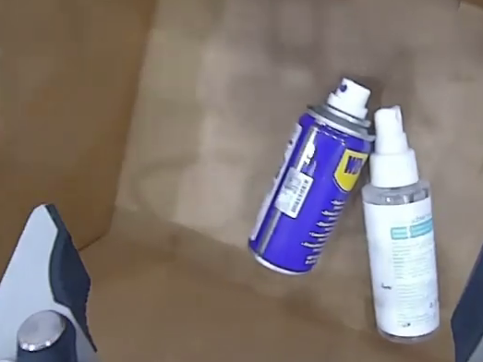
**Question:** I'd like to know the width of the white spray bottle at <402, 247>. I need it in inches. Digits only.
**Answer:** 1.5

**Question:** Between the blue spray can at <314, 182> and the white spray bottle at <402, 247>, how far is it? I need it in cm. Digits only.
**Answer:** 6.2

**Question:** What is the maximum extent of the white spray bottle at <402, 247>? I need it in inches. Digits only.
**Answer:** 5.4

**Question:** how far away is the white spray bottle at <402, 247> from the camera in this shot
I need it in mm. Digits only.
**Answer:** 254

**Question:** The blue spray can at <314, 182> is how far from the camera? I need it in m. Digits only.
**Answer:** 0.249

